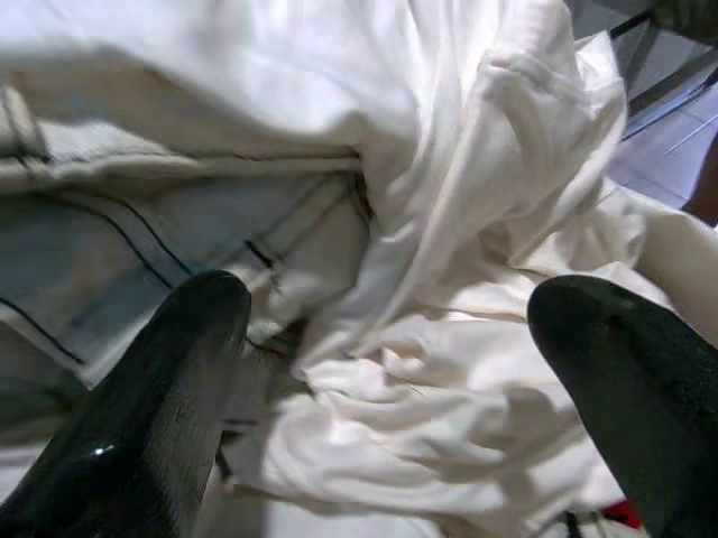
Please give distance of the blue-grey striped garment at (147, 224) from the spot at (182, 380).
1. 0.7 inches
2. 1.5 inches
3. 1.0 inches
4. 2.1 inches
4.
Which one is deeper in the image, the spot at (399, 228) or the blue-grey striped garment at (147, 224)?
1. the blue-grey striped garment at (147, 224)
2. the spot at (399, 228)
2.
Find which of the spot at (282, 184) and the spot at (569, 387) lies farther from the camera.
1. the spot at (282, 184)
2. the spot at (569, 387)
1.
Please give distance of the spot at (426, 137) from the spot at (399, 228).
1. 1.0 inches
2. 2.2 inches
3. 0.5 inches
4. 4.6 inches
1.
